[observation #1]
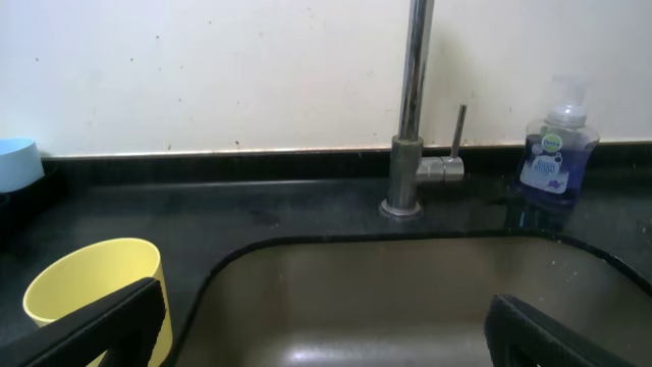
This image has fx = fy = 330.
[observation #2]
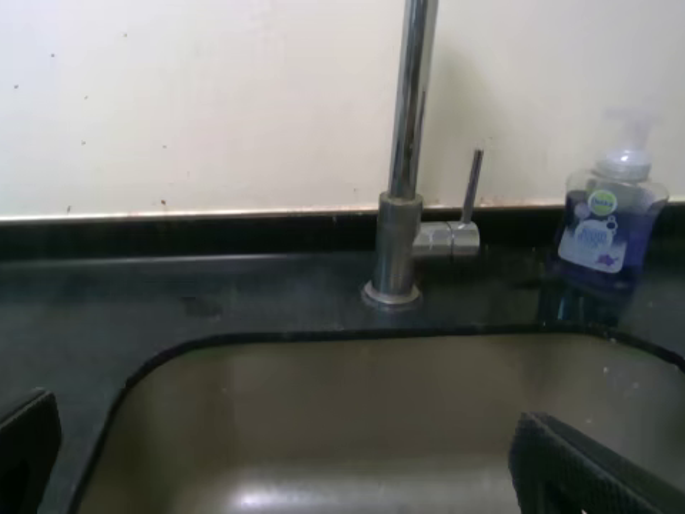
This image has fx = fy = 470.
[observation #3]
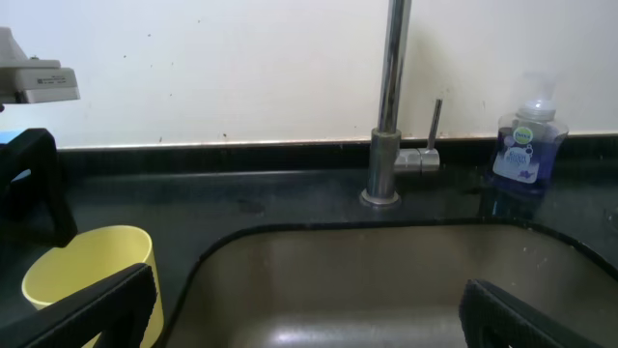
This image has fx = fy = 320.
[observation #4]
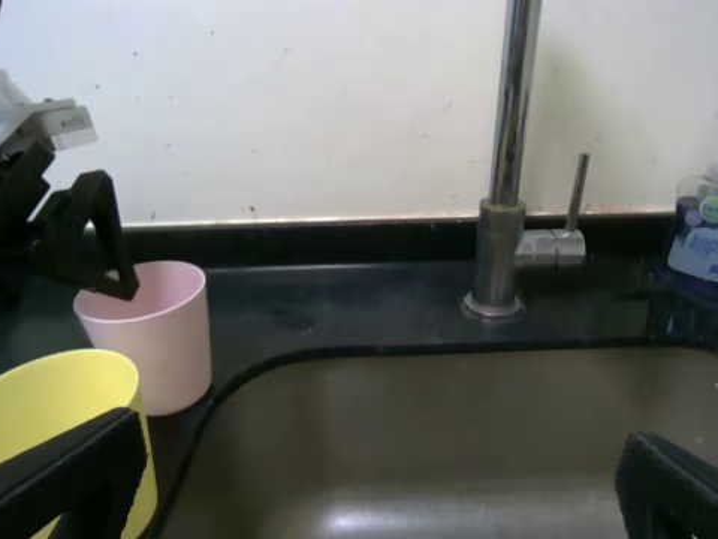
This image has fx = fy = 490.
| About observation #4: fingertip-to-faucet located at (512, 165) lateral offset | right: 9 centimetres |
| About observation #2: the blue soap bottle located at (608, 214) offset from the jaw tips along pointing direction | 31 centimetres |
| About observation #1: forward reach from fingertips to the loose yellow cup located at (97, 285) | 11 centimetres |
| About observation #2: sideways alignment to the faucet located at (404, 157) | right: 9 centimetres |
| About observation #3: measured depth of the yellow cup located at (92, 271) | 25 centimetres |
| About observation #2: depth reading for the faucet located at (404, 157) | 36 centimetres |
